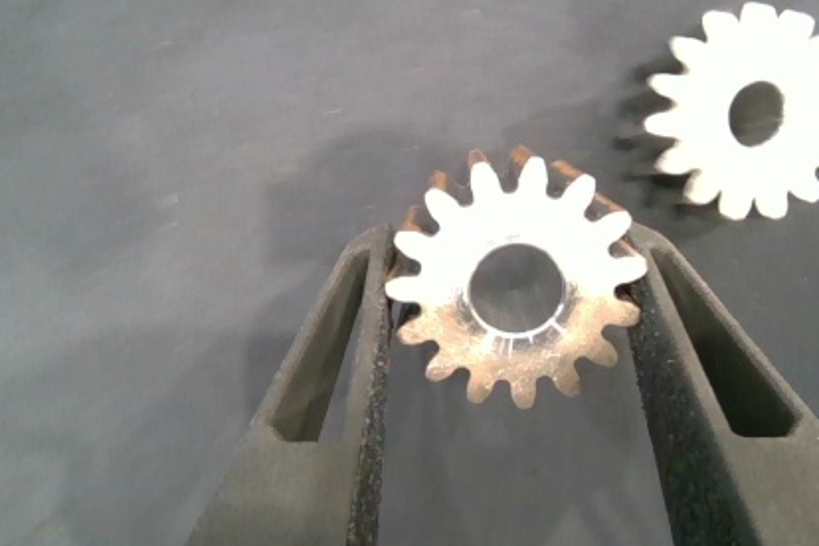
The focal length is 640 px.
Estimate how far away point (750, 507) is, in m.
0.067
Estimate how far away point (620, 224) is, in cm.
10.0
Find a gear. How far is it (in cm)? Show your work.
Pixel: (762, 52)
Endpoints: (753, 4), (753, 202)
Span in pixels = 202 - 4 = 198 px
True span ≈ 4.6 cm
Distance = focal length · true span / span in pixels = 640 · 4.6 / 198 = 14.9 cm
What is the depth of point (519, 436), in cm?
19.0
